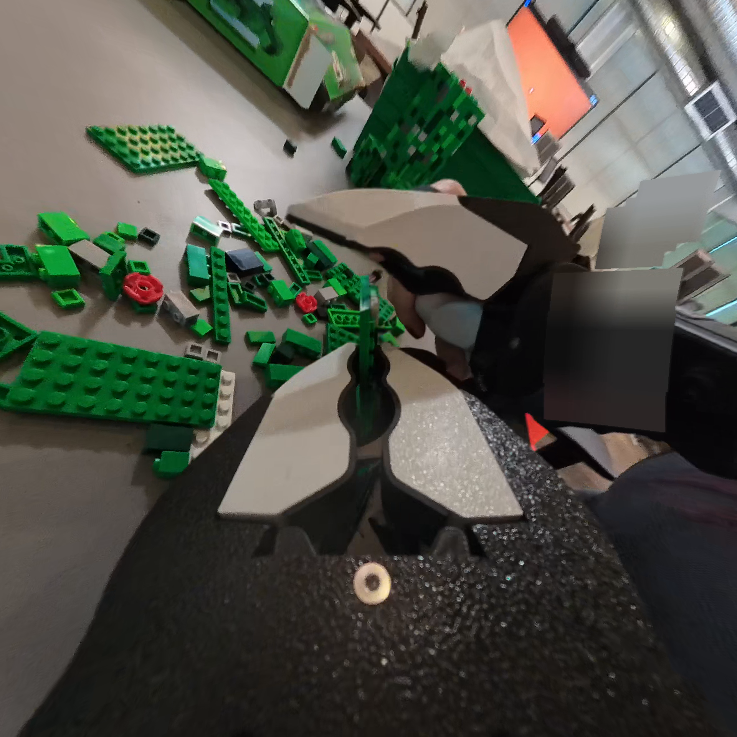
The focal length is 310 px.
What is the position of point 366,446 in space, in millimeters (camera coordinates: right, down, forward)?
(-1, 49, 194)

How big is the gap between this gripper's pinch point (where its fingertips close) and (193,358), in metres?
0.089

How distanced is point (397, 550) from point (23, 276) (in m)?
0.212

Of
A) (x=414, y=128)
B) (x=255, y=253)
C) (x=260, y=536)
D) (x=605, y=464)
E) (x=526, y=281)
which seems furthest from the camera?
(x=605, y=464)

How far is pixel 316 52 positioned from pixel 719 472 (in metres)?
0.511

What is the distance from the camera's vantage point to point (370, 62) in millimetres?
1512

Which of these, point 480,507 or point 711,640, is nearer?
point 480,507

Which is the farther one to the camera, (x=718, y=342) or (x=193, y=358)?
(x=193, y=358)

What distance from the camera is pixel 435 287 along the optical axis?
128mm

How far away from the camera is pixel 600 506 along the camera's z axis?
0.286 m

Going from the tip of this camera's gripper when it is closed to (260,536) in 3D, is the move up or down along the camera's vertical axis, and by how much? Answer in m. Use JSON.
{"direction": "down", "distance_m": 0.042}

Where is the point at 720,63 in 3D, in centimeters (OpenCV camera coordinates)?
(415.8, -359.6, 365.0)

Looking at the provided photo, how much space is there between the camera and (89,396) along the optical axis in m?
0.115

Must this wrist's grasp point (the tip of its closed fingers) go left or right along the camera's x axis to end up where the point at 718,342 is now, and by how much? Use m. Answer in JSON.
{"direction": "right", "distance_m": 0.117}

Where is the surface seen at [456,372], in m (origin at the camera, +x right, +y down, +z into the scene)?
(0.052, 0.003, 0.180)

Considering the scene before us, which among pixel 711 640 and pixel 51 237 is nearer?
pixel 51 237

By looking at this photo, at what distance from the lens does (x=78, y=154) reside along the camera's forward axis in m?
0.172

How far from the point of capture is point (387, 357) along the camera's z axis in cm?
11.4

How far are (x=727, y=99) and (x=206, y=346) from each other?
7676 mm

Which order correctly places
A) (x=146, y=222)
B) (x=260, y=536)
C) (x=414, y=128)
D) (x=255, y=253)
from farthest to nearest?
(x=414, y=128) → (x=255, y=253) → (x=146, y=222) → (x=260, y=536)

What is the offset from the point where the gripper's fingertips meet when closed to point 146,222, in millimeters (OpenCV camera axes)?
(-128, -75, 34)

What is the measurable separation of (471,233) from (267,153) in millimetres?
283

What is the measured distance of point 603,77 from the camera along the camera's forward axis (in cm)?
468.9

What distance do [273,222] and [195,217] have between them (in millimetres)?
59

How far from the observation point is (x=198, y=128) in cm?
25.2

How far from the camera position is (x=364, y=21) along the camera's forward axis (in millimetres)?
3442

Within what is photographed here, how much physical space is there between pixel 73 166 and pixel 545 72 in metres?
6.263
